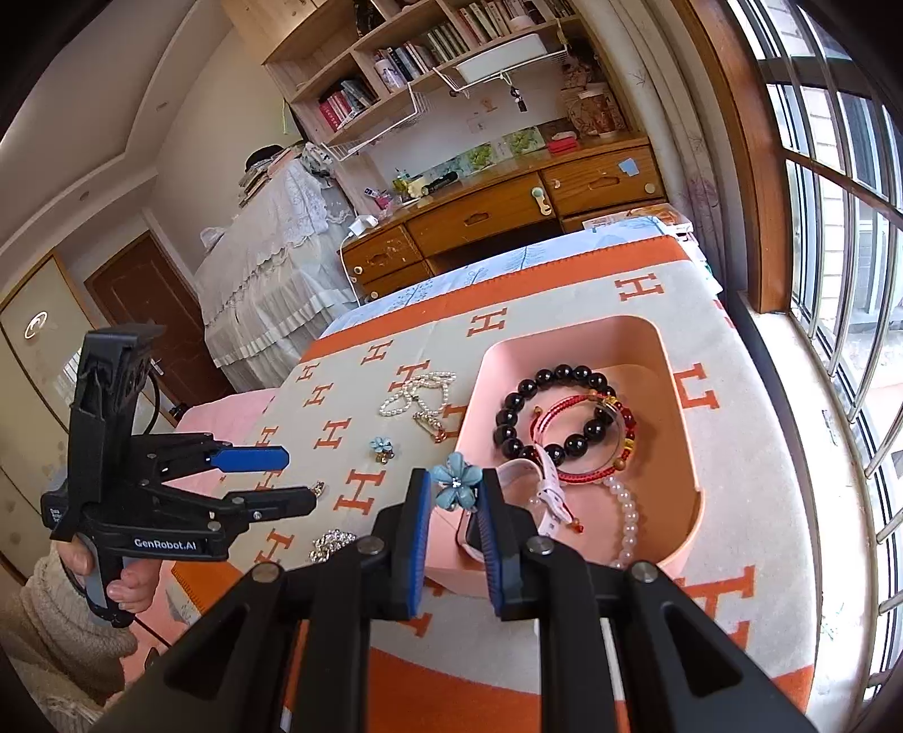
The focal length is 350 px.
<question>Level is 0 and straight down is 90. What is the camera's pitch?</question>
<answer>31 deg</answer>
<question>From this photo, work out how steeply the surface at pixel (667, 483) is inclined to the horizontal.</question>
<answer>9 deg</answer>
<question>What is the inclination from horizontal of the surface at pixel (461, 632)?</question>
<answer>0 deg</answer>
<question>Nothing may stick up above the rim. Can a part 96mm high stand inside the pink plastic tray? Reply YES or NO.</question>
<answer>NO</answer>
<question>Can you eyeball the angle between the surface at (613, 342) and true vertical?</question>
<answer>2 deg</answer>
